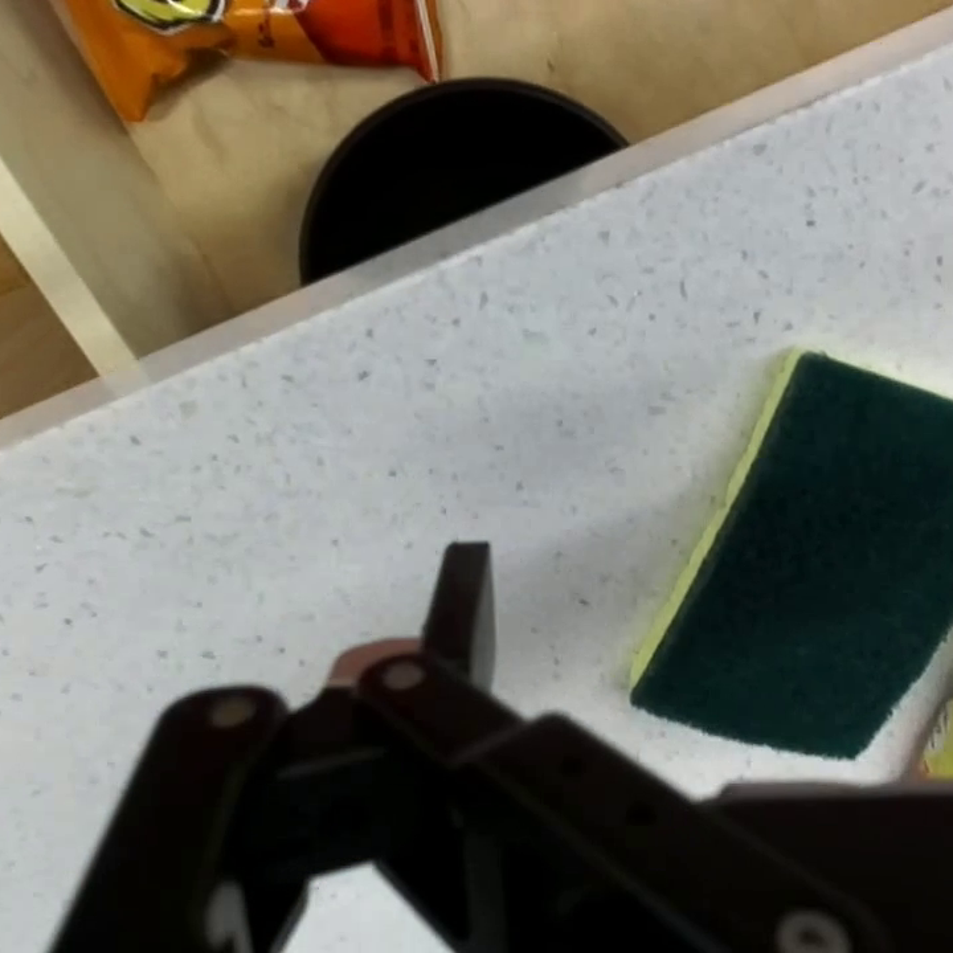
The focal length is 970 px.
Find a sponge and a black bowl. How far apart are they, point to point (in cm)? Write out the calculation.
Sponge: pixel (883, 487), depth: about 24.0 cm
Black bowl: pixel (471, 140), depth: about 30.8 cm
Difference across the image: about 15.4 cm
Depth difference = 30.8 - 24.0 = 6.8 cm
Straight-line distance = sqrt(difference across the image^2 + depth difference^2) = sqrt(15.4^2 + 6.8^2) = 16.8 cm
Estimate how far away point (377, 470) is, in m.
0.24
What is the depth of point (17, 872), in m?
0.30
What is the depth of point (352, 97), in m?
0.34
